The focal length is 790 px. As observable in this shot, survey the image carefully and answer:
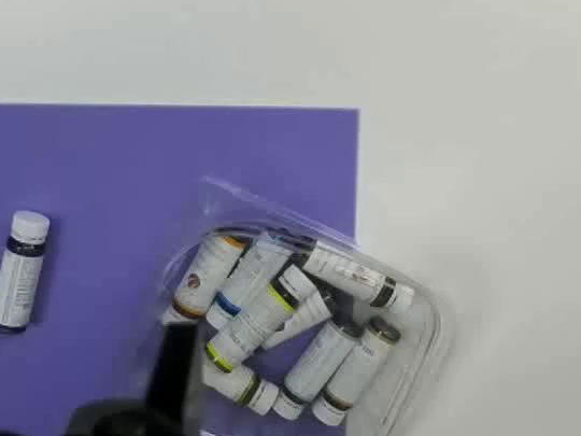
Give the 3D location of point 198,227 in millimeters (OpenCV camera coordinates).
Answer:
(-59, 7, 508)

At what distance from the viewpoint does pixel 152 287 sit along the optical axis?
1.702 ft

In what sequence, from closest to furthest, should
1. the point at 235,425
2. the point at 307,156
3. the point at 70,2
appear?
the point at 70,2 → the point at 307,156 → the point at 235,425

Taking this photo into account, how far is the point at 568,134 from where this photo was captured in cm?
50.2

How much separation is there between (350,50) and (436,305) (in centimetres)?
17.8

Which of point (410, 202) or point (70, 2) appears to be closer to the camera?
point (70, 2)

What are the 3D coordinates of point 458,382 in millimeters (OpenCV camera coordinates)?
(118, 116, 551)

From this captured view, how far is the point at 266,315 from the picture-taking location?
1.589 ft

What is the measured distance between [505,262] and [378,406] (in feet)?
0.425

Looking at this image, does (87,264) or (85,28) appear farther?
(87,264)

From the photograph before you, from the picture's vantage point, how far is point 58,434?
550mm

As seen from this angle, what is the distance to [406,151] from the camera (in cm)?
50.0

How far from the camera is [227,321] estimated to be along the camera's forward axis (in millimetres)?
497

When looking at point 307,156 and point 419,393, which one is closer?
point 307,156

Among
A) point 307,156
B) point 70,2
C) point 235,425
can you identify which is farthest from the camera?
point 235,425

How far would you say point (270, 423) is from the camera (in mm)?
538

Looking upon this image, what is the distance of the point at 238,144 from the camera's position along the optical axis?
1.619ft

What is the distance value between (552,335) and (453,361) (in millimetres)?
70

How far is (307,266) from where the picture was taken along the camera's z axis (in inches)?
19.20

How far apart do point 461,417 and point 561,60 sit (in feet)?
0.823

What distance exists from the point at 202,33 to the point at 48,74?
9.6 cm

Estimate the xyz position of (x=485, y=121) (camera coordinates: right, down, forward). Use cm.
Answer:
(12.1, -6.0, 49.7)

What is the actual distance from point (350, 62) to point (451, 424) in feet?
0.872
